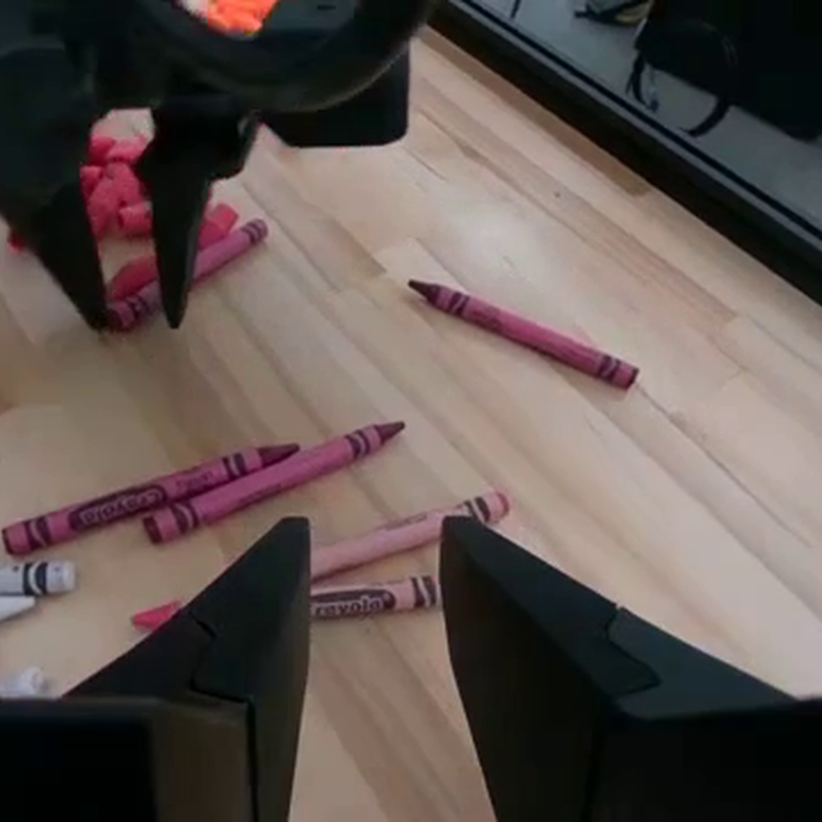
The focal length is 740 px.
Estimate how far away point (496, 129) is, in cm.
37.7
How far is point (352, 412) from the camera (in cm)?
25.3
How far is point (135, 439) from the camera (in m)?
0.239
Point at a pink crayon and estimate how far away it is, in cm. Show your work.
Location: (341, 453)
Endpoints: (146, 532), (402, 427)
Span in the image = √((402 - 146)² + (532 - 427)²) = 277 px
Actual span ≈ 8.8 cm
Distance = focal length · actual span / span in the image = 740 · 8.8 / 277 = 23.5 cm
